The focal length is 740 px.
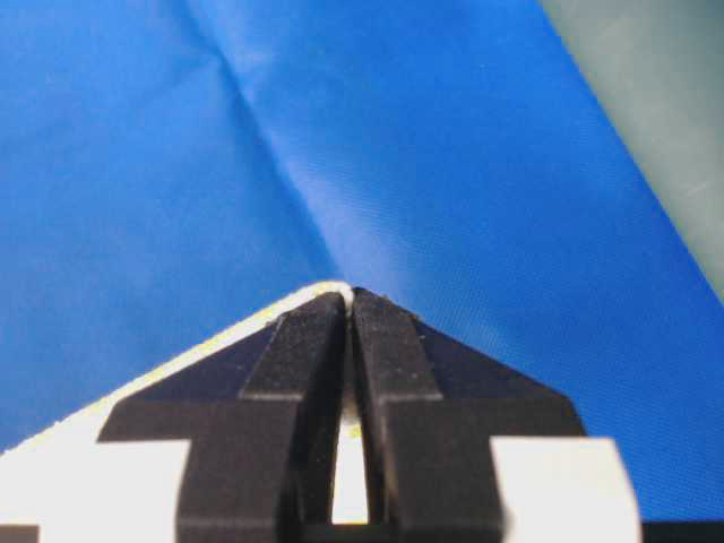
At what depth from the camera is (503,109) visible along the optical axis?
29.3 centimetres

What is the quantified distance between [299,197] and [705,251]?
0.493ft

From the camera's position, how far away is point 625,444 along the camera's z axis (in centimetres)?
25.1

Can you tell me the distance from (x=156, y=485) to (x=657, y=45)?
27.5 cm

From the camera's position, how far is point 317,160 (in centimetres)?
28.5

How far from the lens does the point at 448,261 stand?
272 millimetres

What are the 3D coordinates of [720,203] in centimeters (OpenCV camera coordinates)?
(13.0, -2.8, 26.4)

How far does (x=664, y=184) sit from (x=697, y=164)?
13 millimetres

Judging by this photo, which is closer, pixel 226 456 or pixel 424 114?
pixel 226 456

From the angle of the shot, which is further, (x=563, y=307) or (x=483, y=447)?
(x=563, y=307)

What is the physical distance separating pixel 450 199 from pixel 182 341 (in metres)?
0.11

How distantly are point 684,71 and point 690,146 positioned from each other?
0.098 ft

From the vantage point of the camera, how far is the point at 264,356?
0.10 meters

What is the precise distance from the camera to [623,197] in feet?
0.92

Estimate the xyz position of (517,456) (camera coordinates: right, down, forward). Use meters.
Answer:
(0.016, 0.018, 0.075)

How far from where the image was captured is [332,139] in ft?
0.94

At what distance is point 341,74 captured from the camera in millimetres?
297

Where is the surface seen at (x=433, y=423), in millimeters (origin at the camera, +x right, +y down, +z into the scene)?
(8, 15, 80)

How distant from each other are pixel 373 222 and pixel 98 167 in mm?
108

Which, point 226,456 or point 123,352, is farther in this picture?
point 123,352

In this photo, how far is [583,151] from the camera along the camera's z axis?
0.944 feet
